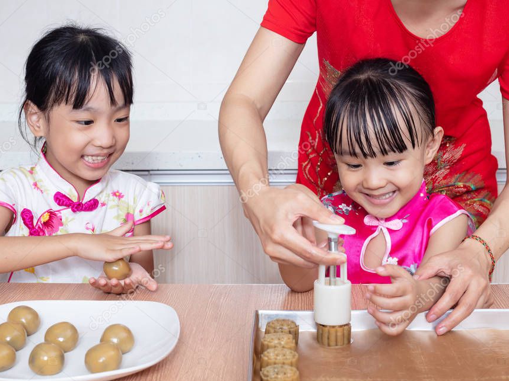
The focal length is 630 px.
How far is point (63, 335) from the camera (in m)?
0.854
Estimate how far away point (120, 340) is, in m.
0.849
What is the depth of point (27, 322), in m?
0.904
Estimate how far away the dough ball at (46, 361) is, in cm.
77.9
